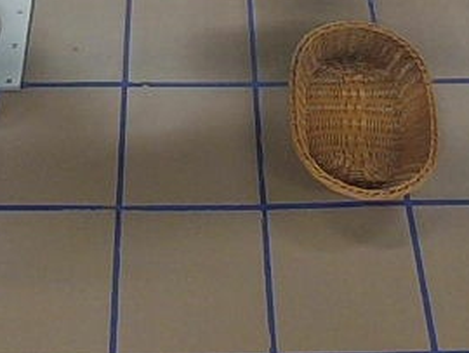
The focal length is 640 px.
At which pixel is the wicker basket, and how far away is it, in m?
(363, 108), 1.128 m
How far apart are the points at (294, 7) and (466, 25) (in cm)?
33.1
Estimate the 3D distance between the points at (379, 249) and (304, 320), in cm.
17.1
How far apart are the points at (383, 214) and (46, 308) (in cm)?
55.8
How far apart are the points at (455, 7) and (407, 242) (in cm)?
50.5
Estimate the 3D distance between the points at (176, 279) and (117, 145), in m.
0.26
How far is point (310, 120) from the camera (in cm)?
111.7
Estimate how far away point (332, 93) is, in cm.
114.5
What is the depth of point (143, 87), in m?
1.18
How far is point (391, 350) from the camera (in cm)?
94.8
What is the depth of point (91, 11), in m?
1.26
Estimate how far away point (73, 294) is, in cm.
99.3
